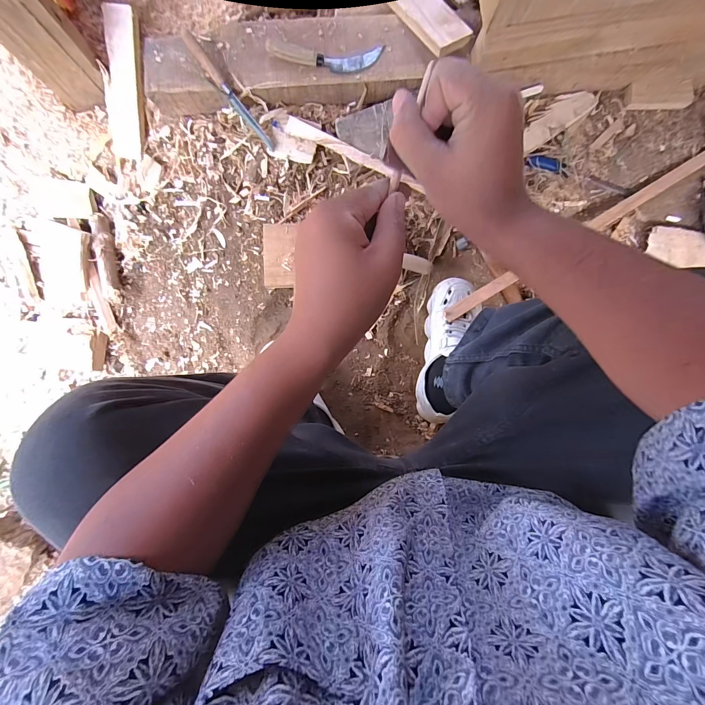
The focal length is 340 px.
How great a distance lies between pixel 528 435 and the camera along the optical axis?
1.124ft

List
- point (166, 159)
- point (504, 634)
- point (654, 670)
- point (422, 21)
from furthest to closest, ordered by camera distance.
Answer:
point (166, 159)
point (422, 21)
point (504, 634)
point (654, 670)

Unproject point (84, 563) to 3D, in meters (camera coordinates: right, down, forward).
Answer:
(-0.154, 0.121, 0.194)

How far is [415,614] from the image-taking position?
0.705 feet

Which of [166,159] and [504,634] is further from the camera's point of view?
[166,159]

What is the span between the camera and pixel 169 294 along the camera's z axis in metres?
0.764

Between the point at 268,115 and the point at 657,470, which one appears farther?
the point at 268,115

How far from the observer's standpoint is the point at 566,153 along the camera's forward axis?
695mm

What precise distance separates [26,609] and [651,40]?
1.108 m

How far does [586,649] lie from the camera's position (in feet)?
0.588

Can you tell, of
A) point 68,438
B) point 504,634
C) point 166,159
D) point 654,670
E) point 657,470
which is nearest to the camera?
point 654,670

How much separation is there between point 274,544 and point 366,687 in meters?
0.115

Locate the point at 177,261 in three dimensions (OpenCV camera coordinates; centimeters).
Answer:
(-38.5, -20.1, 74.5)

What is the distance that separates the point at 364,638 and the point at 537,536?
5.39 inches

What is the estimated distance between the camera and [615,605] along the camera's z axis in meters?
0.182

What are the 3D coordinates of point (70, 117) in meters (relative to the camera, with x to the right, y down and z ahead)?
(-0.657, -0.547, 0.787)

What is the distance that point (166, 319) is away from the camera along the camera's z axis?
77.8 centimetres

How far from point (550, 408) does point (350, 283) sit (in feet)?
0.814

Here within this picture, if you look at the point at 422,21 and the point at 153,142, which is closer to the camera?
the point at 422,21

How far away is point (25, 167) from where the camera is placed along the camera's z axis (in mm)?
859

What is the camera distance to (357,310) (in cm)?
21.9

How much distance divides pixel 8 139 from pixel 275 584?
121.2 cm

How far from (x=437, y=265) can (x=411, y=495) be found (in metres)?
0.525
